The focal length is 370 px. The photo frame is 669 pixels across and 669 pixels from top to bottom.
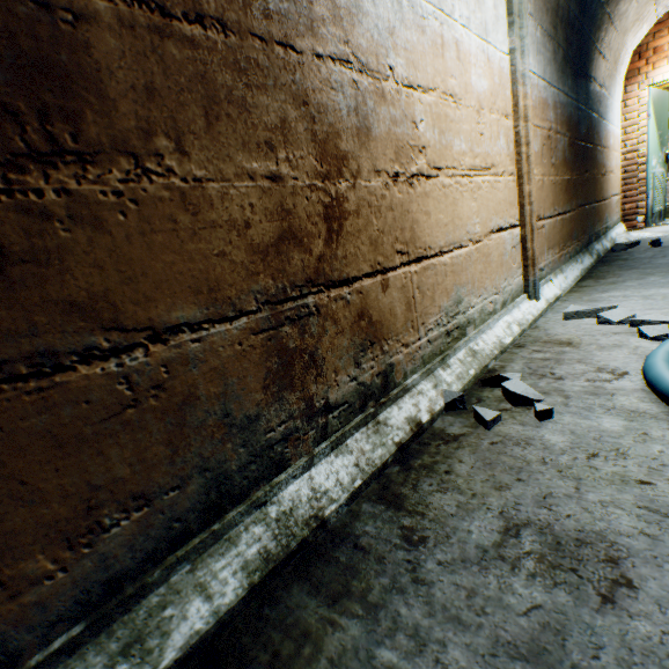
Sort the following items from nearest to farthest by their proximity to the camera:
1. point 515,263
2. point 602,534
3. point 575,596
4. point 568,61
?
point 575,596
point 602,534
point 515,263
point 568,61

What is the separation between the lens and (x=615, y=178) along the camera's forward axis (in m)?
5.98

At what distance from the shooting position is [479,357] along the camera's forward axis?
6.15ft

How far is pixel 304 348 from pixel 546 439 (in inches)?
33.6

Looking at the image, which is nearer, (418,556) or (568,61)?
(418,556)

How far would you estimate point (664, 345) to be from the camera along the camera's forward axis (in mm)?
1505

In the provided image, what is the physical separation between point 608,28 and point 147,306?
6.22 m

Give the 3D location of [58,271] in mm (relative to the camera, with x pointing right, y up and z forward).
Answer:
(-480, 109, 632)

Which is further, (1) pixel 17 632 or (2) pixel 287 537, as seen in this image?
(2) pixel 287 537

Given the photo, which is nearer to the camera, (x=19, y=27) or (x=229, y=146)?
(x=19, y=27)

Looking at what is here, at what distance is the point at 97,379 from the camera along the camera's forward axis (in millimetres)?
675

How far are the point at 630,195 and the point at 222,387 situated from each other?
799 cm

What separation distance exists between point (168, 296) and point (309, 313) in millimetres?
416

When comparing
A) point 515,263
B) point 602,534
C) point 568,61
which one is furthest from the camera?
point 568,61

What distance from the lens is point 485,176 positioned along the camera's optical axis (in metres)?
2.07

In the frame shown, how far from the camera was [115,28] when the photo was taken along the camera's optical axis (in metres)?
0.70

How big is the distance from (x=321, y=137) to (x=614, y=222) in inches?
263

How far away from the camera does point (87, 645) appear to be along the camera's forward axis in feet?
2.10

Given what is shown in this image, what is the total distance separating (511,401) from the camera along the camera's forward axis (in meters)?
1.48

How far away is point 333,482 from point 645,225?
7829 mm

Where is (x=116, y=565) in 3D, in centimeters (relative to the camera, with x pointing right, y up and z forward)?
(-43, -45, 69)

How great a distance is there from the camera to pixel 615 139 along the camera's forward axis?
5.85 m

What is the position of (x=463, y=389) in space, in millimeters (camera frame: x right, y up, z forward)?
(575, -249, 1671)
